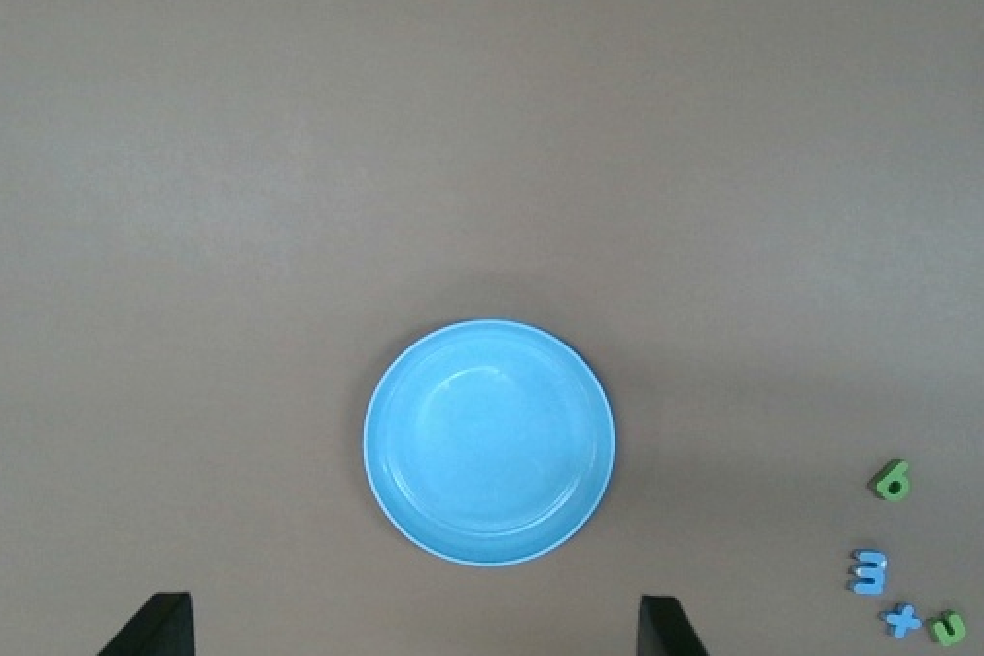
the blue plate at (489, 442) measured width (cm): 19.9
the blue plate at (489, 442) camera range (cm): 62.0
